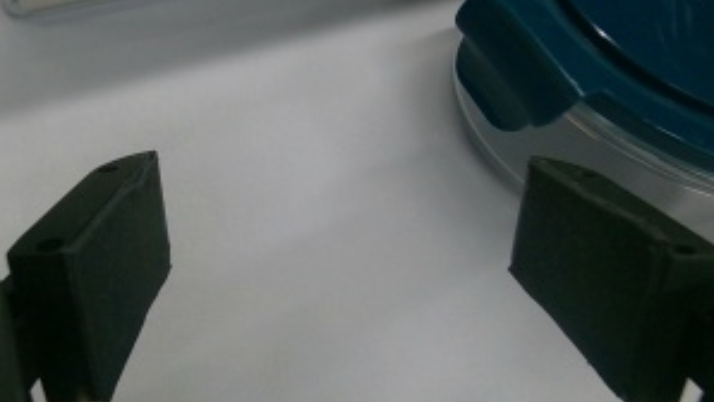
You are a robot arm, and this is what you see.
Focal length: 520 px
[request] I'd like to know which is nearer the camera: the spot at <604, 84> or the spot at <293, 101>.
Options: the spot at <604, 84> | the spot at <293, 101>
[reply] the spot at <604, 84>
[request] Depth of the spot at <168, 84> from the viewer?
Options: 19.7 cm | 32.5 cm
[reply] 19.7 cm
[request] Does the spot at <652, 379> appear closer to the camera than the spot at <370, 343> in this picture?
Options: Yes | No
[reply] Yes
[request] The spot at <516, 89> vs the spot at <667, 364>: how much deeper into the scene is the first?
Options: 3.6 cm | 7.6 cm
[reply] 7.6 cm
